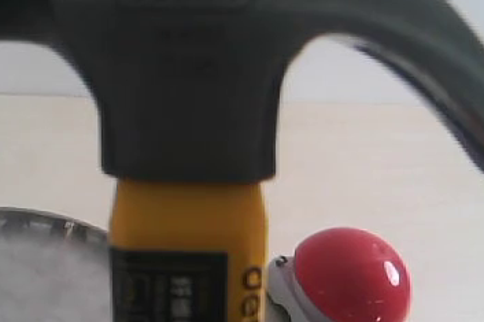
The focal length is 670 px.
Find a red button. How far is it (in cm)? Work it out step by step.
Pixel: (350, 273)
Opposite edges: (300, 242), (407, 313)
Span in pixels = sqrt((407 - 300)^2 + (313 - 242)^2) = 128 px
True span ≈ 8.9 cm
Depth = focal length * true span / span in pixels = 670 * 8.9 / 128 = 46.6 cm
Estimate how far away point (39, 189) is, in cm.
50.8
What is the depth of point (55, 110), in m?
0.581
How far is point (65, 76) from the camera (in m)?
0.580
